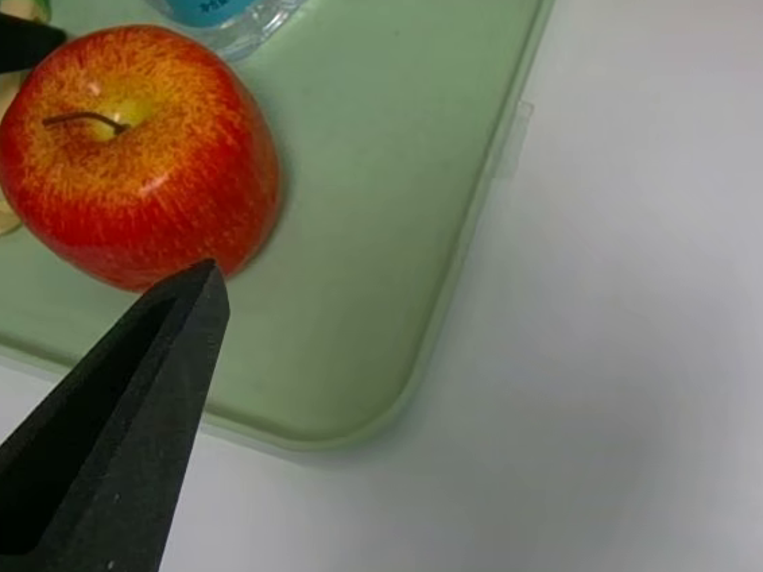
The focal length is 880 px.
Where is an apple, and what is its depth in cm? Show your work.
Position in the image: (138, 162)
Opposite edges: (80, 267), (210, 51)
Apparent span = √((210 - 80)² + (267 - 51)²) = 252 px
Physical span ≈ 7.4 cm
Distance = focal length · physical span / apparent span = 880 · 7.4 / 252 = 25.8 cm
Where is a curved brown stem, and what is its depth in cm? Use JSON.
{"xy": [84, 115], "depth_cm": 24.3}
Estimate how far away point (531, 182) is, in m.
0.300
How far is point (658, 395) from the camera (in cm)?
27.3
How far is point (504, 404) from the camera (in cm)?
27.9
